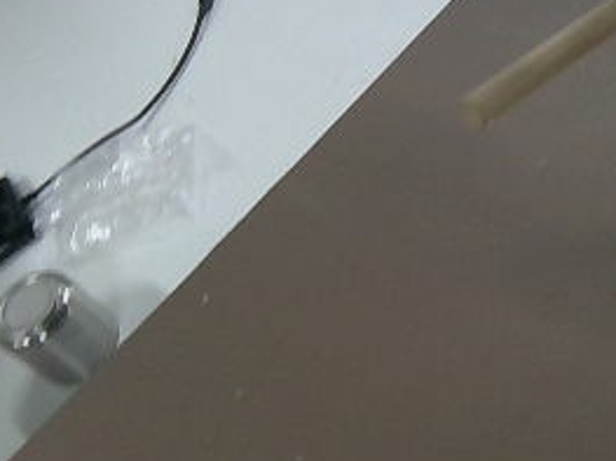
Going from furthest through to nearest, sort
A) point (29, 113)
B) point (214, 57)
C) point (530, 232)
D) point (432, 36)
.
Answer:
point (29, 113), point (214, 57), point (432, 36), point (530, 232)

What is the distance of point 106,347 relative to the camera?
686mm

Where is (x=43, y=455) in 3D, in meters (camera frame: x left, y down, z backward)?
(0.122, 0.105, -0.517)

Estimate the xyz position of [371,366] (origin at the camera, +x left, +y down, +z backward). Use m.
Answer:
(-0.027, 0.058, -0.461)

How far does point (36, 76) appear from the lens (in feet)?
2.987

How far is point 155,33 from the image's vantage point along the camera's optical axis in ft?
2.865

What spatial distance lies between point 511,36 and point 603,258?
0.151 metres

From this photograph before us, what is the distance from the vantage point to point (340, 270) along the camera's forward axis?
0.501 metres

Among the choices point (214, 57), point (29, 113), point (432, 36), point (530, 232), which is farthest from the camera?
point (29, 113)

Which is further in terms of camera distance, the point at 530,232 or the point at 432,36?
the point at 432,36

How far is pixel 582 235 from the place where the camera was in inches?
17.76

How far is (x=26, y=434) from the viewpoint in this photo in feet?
2.224

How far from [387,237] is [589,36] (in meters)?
0.199

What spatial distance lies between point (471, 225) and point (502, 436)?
10.7cm

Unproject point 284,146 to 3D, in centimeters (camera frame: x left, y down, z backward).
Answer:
(1.5, -5.6, -72.8)

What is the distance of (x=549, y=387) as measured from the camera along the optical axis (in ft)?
1.364

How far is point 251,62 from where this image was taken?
0.796 metres

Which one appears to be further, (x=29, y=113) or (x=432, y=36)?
(x=29, y=113)

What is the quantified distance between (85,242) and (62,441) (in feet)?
0.850

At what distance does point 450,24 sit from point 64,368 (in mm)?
312

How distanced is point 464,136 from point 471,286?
0.088 meters

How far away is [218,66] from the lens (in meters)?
0.811

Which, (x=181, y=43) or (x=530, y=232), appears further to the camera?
(x=181, y=43)
